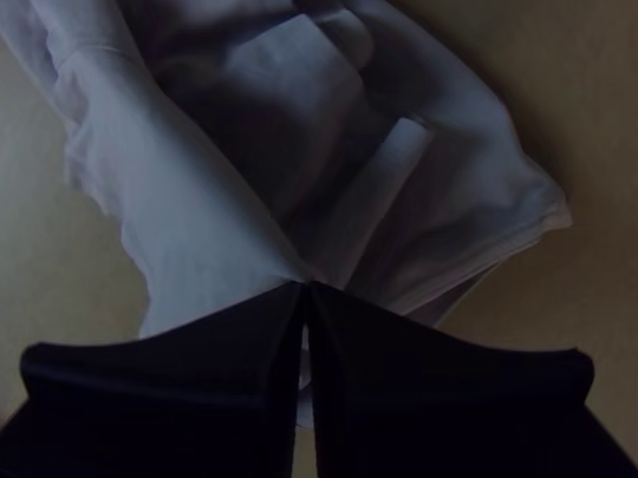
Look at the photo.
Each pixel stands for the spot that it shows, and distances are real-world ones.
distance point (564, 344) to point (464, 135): 13.6cm
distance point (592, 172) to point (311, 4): 16.4cm
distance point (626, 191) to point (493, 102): 10.1cm
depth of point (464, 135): 15.5cm
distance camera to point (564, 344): 19.4cm
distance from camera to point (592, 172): 17.6cm
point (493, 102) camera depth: 15.8cm
